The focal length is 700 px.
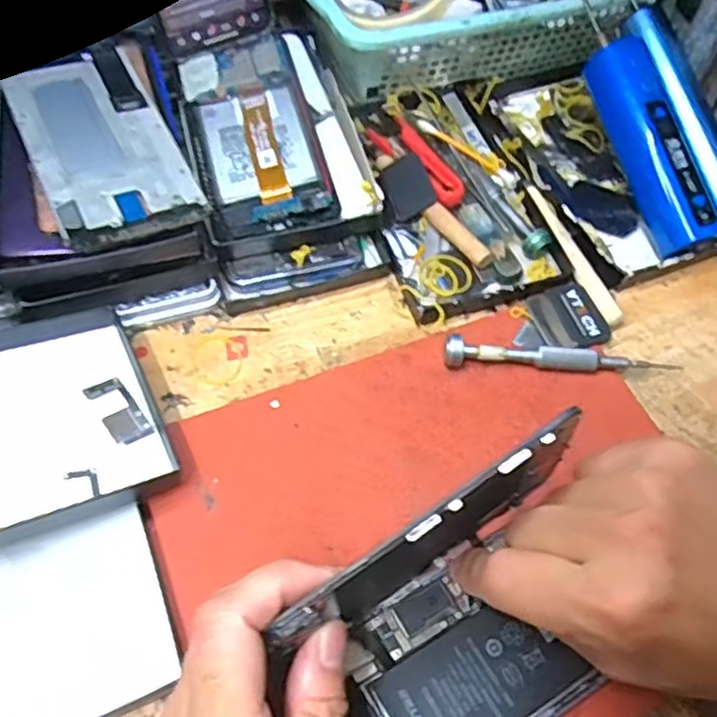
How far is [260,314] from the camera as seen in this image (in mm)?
395

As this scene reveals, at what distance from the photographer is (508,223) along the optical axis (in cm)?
42.1

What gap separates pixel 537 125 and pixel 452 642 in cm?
34.3

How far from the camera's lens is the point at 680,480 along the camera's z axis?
25.4 centimetres

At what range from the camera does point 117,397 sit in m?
0.343

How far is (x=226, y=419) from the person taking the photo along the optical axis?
1.172ft

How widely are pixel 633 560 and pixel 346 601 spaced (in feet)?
0.395

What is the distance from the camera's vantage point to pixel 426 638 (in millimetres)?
299

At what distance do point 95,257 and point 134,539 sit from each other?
0.135 meters

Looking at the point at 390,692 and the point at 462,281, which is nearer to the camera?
the point at 390,692

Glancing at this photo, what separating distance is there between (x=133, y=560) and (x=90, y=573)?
0.019 metres

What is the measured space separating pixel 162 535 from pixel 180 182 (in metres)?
0.175

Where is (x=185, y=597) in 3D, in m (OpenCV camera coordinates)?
(-0.074, 0.103, 0.302)

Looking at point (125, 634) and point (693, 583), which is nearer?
point (693, 583)

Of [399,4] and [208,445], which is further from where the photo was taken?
[399,4]

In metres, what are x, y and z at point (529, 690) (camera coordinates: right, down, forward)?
(0.070, 0.136, 0.289)

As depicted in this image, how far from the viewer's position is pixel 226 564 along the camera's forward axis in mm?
314

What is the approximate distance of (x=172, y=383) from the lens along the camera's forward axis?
14.49 inches

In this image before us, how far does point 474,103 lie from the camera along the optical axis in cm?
47.8

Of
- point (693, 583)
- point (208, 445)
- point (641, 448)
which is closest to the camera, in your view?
point (693, 583)

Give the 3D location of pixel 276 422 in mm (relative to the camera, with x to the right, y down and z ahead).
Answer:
(-41, 32, 355)

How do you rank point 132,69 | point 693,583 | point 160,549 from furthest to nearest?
1. point 132,69
2. point 160,549
3. point 693,583

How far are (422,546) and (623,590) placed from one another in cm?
9.3
